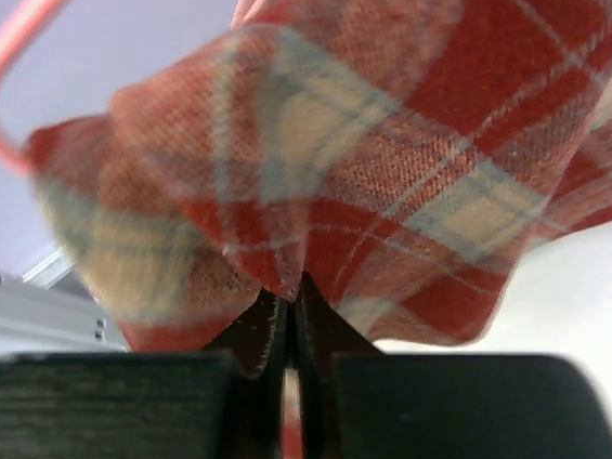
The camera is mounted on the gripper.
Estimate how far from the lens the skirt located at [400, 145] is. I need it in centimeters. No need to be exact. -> 14 centimeters
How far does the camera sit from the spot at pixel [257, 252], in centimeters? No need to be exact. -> 11 centimeters
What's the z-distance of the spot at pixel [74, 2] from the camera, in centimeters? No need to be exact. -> 44 centimeters
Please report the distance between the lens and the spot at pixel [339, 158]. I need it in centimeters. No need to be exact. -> 13 centimeters
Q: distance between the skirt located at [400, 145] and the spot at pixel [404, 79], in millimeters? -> 21 millimeters
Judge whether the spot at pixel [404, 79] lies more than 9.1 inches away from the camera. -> Nope
